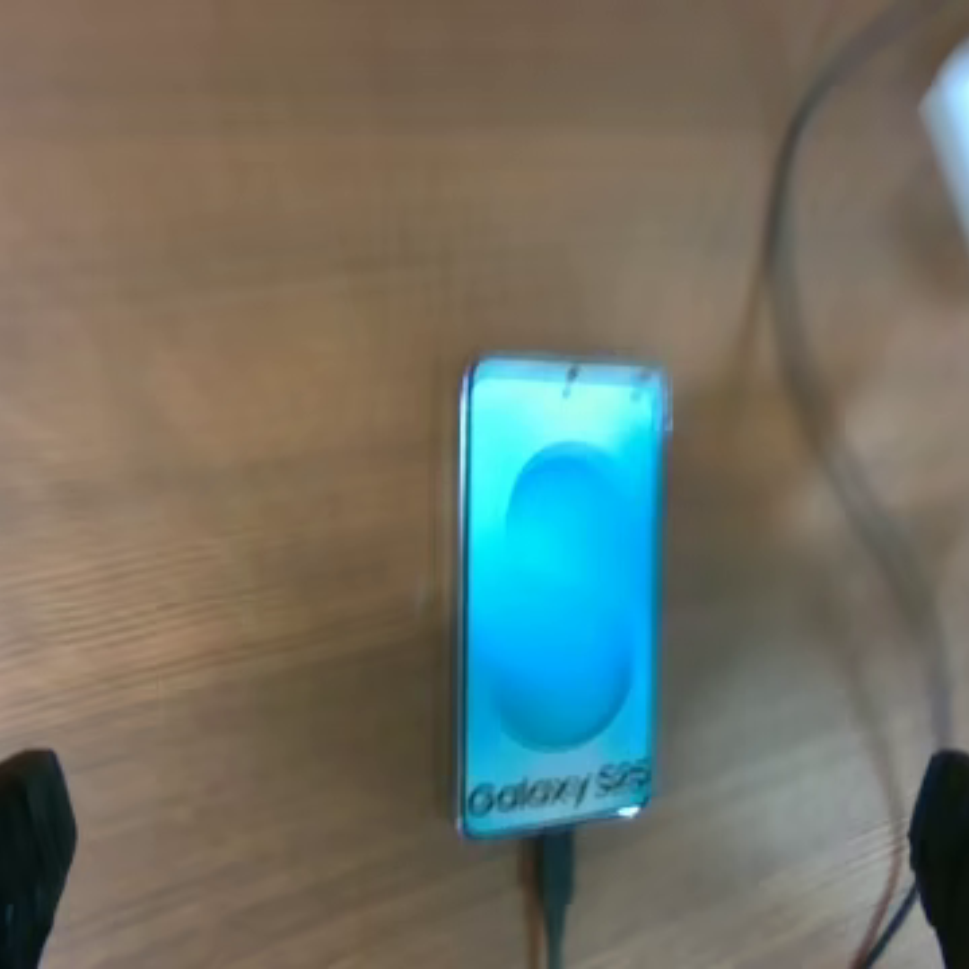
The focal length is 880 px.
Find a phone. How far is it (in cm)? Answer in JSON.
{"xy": [563, 418], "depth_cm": 27.2}
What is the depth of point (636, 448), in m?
0.283
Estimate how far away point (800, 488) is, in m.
0.326
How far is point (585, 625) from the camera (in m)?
0.279
